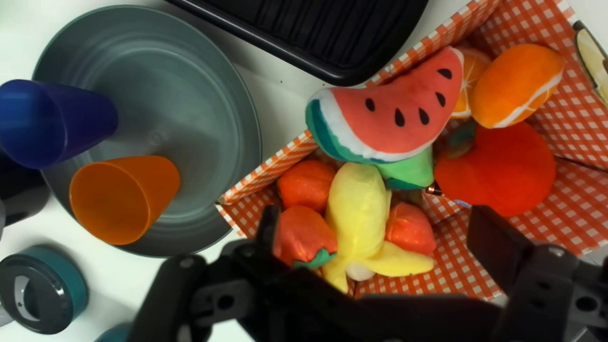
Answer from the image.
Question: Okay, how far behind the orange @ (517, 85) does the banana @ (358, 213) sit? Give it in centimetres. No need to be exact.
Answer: roughly 5 cm

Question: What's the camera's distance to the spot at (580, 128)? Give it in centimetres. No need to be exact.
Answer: roughly 25 cm

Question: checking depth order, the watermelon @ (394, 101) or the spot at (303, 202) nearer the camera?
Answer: the watermelon @ (394, 101)

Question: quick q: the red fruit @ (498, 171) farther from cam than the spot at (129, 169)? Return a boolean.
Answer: false

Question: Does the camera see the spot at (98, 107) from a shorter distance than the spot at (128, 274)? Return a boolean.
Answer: true

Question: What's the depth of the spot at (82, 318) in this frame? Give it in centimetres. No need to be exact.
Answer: roughly 47 cm

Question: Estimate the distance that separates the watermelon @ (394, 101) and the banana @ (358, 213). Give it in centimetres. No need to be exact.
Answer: roughly 10 cm

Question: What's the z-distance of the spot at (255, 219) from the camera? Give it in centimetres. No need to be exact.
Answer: roughly 30 cm

